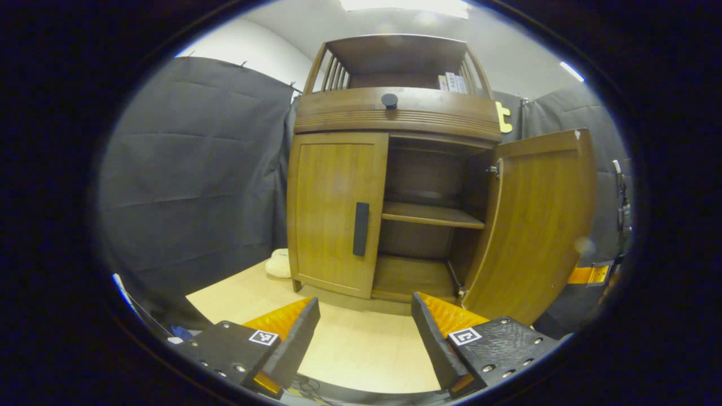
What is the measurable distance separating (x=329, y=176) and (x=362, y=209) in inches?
5.49

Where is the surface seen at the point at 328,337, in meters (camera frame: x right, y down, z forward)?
(-0.091, 0.417, 0.370)

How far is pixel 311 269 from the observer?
1.741 ft

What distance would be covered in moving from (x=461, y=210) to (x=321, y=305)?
2.117 feet

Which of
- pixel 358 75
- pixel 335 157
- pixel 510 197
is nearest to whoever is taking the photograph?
pixel 510 197

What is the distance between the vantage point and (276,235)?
4.272ft

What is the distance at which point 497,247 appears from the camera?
0.306m

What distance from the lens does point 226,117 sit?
2.710 ft

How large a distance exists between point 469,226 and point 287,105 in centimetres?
167.3

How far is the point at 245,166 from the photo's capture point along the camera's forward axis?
1062mm

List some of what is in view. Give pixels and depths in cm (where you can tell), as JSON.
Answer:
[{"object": "wooden shoe cabinet", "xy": [395, 116], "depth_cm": 39.3}, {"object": "dark upright handle", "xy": [361, 229], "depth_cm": 43.0}, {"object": "shelf", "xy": [431, 214]}]

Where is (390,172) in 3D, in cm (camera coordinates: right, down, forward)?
(13.3, -16.7, 77.6)

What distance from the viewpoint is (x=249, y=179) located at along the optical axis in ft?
3.623

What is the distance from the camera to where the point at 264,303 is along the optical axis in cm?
46.8

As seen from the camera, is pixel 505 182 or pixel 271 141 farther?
pixel 271 141

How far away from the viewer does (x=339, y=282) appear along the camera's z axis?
508mm

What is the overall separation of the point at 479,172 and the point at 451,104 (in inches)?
10.12

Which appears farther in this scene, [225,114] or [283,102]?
[283,102]
